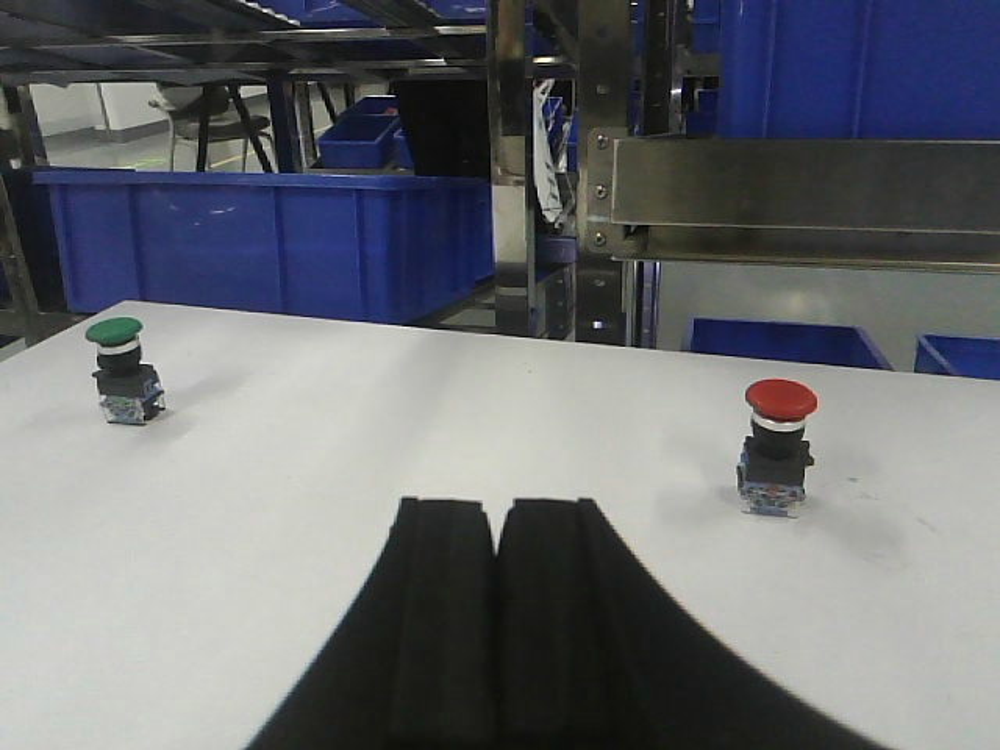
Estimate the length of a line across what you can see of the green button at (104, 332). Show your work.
True size: about 3.7 cm
Edges: (86, 332), (138, 332)
Size in pixels = 138 - 86 = 52 px
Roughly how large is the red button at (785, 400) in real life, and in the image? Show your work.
True size: about 3.7 cm
Edges: (747, 400), (817, 400)
Size in pixels = 817 - 747 = 70 px
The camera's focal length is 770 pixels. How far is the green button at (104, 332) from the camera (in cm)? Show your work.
Depth = focal length * true size / size in pixels = 770 * 3.7 / 52 = 54.8 cm
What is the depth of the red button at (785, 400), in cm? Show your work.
Depth = focal length * true size / size in pixels = 770 * 3.7 / 70 = 40.7 cm
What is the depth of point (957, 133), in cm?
58.1
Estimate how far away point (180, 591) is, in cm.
39.9
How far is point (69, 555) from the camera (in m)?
0.431
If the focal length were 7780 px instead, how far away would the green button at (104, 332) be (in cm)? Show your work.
Depth = focal length * true size / size in pixels = 7780 * 3.7 / 52 = 553.6 cm
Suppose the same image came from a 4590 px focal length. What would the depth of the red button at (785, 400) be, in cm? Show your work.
Depth = focal length * true size / size in pixels = 4590 * 3.7 / 70 = 242.6 cm
